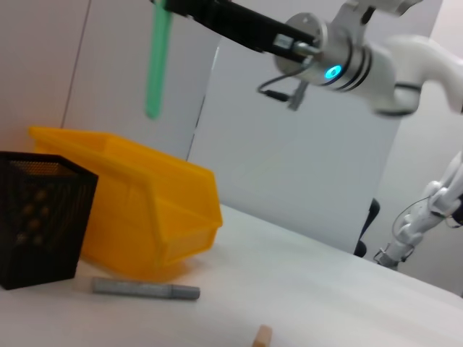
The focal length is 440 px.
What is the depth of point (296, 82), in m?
0.907
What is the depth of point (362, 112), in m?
0.872
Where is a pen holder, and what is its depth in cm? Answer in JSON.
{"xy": [40, 217], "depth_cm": 39.9}
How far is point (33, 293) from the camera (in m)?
0.404
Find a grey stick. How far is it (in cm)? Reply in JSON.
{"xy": [145, 290], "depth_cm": 45.1}
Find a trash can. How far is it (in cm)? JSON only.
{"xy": [145, 210], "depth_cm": 46.0}
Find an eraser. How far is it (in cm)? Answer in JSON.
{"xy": [262, 336], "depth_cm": 42.9}
